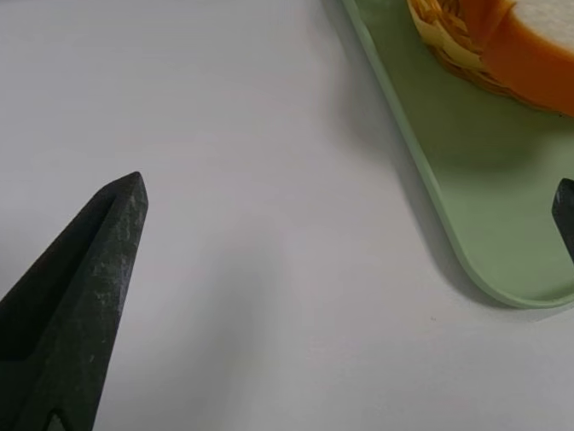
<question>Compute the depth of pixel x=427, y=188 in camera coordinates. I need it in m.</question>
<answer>0.250 m</answer>
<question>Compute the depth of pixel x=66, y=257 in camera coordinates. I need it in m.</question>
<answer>0.095 m</answer>
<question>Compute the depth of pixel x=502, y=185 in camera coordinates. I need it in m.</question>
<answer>0.253 m</answer>
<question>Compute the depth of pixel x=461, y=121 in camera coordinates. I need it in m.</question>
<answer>0.264 m</answer>
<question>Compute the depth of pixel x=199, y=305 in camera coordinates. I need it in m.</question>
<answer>0.223 m</answer>
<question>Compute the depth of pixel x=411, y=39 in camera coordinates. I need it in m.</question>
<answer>0.279 m</answer>
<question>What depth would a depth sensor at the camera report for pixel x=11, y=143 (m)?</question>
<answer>0.242 m</answer>
